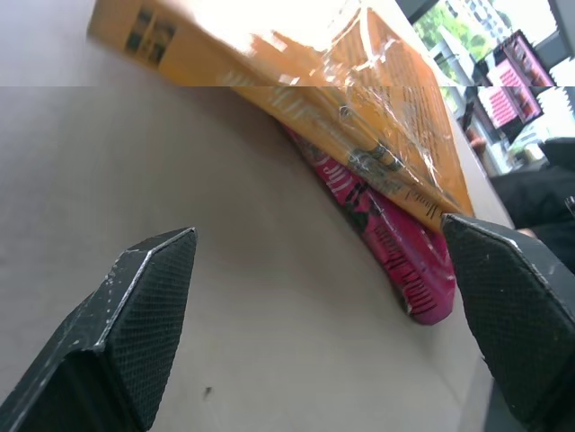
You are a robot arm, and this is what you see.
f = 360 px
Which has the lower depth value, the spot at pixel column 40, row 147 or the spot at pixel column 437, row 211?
spot at pixel column 40, row 147
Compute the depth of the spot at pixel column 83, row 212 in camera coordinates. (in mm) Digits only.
108
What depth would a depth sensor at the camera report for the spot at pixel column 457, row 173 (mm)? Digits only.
250
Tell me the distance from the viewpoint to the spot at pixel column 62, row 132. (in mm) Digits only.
115
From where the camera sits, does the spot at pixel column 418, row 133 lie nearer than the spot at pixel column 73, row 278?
no
